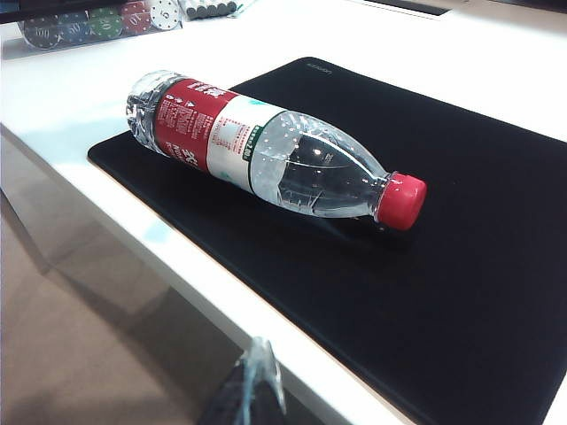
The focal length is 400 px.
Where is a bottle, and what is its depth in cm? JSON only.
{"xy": [286, 157], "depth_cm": 24.9}
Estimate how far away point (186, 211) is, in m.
0.286
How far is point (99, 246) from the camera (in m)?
1.257
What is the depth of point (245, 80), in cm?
45.5
